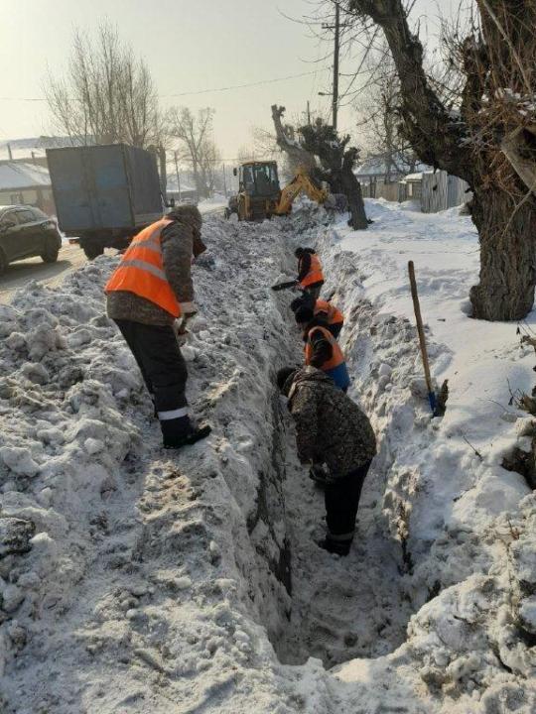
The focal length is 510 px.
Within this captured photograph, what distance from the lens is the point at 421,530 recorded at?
3465 millimetres

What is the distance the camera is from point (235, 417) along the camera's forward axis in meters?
4.27

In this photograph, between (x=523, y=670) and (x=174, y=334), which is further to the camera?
(x=174, y=334)

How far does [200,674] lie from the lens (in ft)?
6.95

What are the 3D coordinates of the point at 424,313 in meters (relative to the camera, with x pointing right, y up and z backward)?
(1.80, 0.50, -5.84)

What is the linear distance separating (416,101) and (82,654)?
5370mm

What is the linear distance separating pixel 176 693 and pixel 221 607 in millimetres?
432

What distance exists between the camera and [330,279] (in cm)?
1095

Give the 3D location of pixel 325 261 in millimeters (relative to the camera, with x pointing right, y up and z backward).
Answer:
(1495, 2509, -13266)

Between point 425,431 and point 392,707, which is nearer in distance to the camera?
point 392,707

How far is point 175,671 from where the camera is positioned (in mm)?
2137

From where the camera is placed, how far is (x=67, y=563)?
2.51m

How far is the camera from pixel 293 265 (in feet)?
47.1

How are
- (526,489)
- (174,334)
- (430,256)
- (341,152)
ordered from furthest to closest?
(341,152) → (430,256) → (174,334) → (526,489)

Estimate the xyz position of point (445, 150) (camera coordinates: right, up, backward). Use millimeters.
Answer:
(1804, 2107, -5156)

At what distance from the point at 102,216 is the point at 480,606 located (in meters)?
11.7

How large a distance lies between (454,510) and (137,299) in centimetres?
257

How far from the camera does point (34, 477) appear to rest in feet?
9.55

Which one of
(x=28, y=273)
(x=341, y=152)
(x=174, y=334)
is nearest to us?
(x=174, y=334)

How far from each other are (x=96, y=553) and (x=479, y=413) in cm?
281

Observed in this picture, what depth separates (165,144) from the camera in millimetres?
49688

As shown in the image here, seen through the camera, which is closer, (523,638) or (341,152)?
(523,638)

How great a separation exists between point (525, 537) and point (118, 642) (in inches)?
80.8
